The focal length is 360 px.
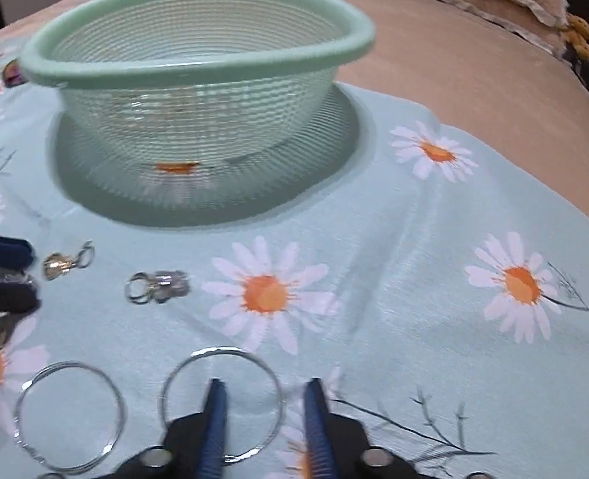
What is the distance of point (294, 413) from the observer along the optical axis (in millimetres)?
112

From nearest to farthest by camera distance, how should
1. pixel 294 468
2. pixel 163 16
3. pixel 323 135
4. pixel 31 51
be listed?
pixel 294 468
pixel 31 51
pixel 323 135
pixel 163 16

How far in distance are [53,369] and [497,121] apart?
1.235 ft

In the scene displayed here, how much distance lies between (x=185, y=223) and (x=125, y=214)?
0.108ft

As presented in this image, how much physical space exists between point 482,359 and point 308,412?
85mm

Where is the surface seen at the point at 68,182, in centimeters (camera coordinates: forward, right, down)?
(17.6, -12.8, -3.8)

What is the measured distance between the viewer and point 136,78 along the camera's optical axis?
4.51 inches

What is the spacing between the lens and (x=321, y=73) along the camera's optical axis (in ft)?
0.54

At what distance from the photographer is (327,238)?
0.17 meters

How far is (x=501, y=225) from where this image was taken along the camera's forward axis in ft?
0.60

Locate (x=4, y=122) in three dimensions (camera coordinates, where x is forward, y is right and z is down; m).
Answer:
(0.213, -0.231, -0.111)

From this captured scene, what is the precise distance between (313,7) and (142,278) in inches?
8.90

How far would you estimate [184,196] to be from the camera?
7.03 inches

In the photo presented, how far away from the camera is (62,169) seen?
7.19 inches

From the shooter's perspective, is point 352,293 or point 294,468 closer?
point 294,468

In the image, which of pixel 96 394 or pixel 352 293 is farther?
pixel 352 293

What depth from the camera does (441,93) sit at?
0.30m

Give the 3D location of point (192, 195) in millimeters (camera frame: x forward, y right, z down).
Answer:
(180, -52, -24)

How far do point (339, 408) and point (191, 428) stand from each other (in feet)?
0.18

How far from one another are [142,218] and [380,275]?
0.12 meters

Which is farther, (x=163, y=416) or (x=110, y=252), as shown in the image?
(x=110, y=252)

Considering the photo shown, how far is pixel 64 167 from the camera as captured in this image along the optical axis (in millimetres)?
184

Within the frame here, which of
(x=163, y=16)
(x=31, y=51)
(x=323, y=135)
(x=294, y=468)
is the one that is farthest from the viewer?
(x=163, y=16)
